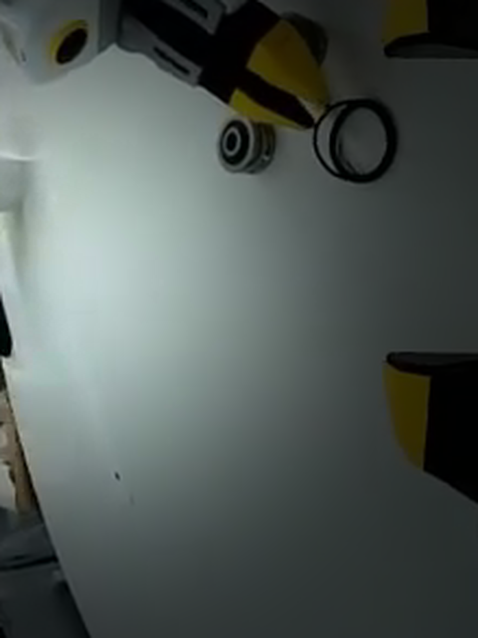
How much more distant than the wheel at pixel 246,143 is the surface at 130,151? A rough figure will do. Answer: approximately 17 centimeters
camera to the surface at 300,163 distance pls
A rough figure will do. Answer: approximately 28 centimeters
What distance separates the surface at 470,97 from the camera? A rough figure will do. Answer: approximately 18 centimeters
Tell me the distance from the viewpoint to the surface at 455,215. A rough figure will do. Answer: approximately 21 centimeters
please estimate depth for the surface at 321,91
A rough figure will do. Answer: approximately 21 centimeters
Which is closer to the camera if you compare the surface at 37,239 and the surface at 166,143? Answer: the surface at 166,143
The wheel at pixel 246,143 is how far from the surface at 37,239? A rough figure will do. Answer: approximately 62 centimeters
